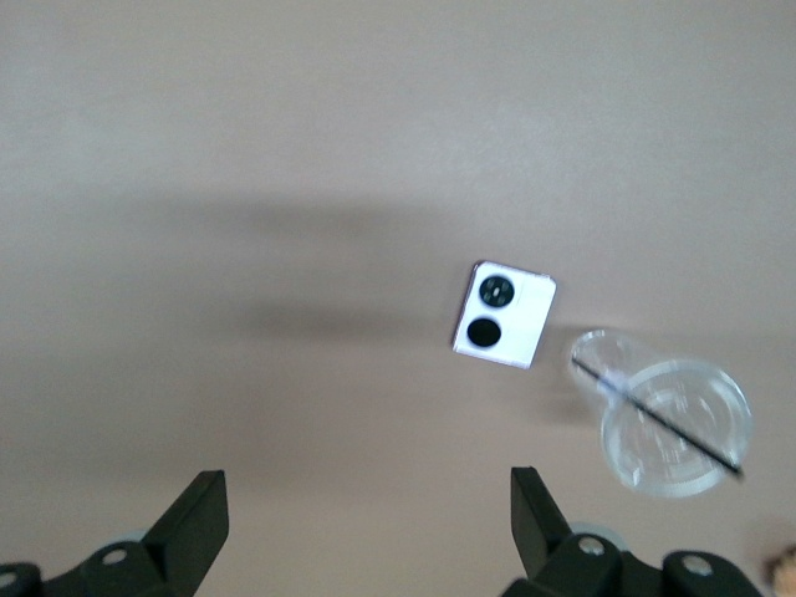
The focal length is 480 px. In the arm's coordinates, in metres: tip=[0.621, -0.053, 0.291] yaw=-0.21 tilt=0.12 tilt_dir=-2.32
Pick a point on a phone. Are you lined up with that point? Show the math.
Phone: at (506, 305)
Where the gripper would land: (404, 297)
Offset right in the picture ≈ 0.092 m
Offset up in the picture ≈ -0.007 m
Picture right, in the arm's axes = (cos(yaw), sin(yaw)) = (cos(-0.21), sin(-0.21)) = (0.978, -0.208)
Picture up, in the arm's axes = (-sin(yaw), cos(yaw)) = (0.208, 0.978)
Move = offset right * picture right + offset up * picture up = 0.092 * (0.978, -0.208) + (-0.007) * (0.208, 0.978) = (0.089, -0.026) m
Target = tip + move = (0.621, -0.053) + (0.089, -0.026) = (0.710, -0.079) m
Length of the move = sqrt(0.089^2 + (-0.026)^2) = 0.093 m
Lined up (within 0.02 m)? 0.093 >= 0.02, so no
